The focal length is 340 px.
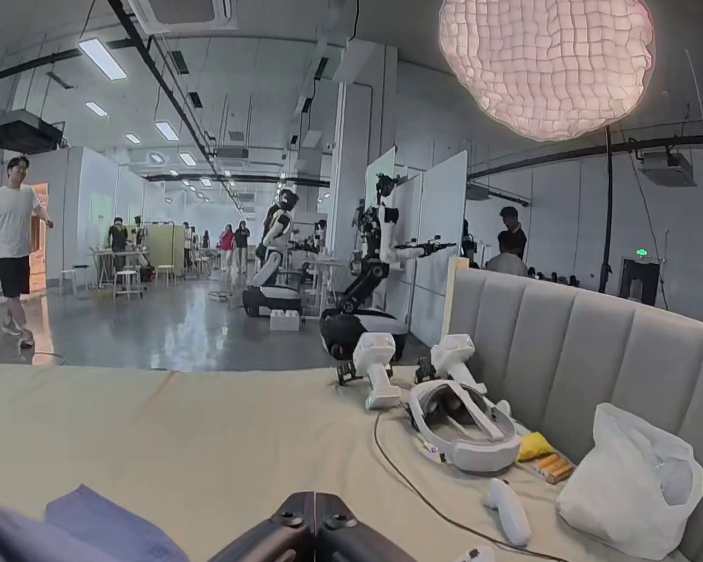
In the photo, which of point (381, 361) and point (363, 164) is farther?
point (363, 164)

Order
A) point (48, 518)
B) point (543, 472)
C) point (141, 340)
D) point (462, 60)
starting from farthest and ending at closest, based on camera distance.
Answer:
point (141, 340) → point (462, 60) → point (543, 472) → point (48, 518)

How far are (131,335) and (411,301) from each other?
293.0cm

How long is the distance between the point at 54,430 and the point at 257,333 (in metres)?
2.852

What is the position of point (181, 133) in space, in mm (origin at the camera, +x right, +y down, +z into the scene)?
(-3553, -3378, 6477)

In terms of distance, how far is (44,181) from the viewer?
4.854m

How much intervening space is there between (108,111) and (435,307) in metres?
7.420

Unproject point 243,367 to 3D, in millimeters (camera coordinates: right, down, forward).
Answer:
(-791, 623, 2340)

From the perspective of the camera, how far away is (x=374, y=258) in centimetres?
279.8

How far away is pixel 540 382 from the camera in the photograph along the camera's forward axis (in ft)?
2.291

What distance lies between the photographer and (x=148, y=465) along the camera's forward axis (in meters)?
0.444

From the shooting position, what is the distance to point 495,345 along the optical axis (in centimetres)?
87.1

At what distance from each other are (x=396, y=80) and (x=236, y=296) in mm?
4905

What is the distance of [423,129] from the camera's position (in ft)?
22.633

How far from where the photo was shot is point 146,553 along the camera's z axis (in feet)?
0.876

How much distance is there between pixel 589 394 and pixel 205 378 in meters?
0.952

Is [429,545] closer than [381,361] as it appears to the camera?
Yes

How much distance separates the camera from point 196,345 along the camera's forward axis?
2.767m

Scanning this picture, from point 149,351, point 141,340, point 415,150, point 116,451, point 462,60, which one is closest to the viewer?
point 116,451

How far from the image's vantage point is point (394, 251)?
2643 millimetres

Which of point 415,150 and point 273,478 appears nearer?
point 273,478

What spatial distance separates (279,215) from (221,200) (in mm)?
3391

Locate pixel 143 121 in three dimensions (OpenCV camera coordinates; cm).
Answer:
(-426.9, -364.7, 598.1)
